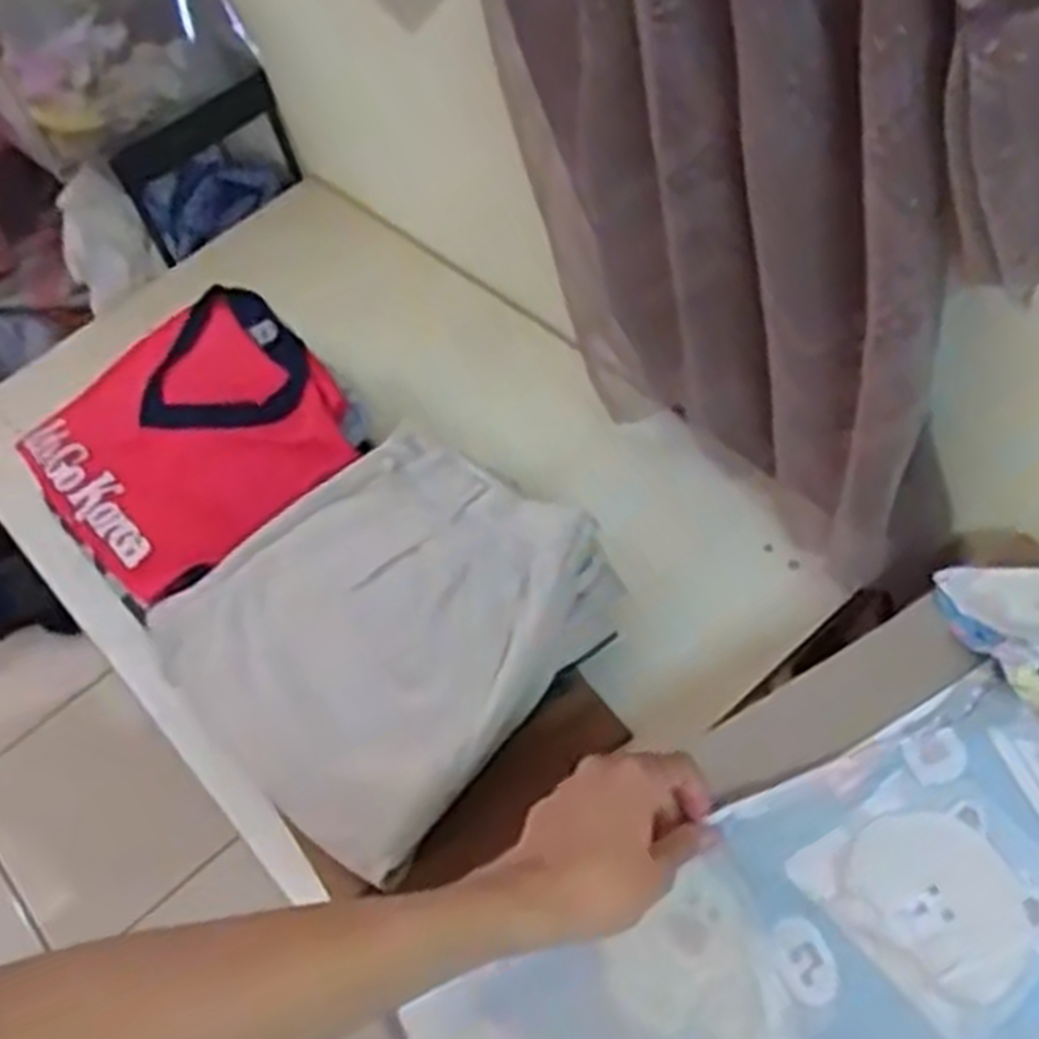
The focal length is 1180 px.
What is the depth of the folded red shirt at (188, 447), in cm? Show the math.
Opposite edges: (72, 535), (313, 353)
Actual span ≈ 25.9 cm
Span in the image = sqrt((313 - 72)^2 + (535 - 353)^2) = 302 px
Distance from the camera = focal length * actual span / span in the image = 1180 * 25.9 / 302 = 101.2 cm
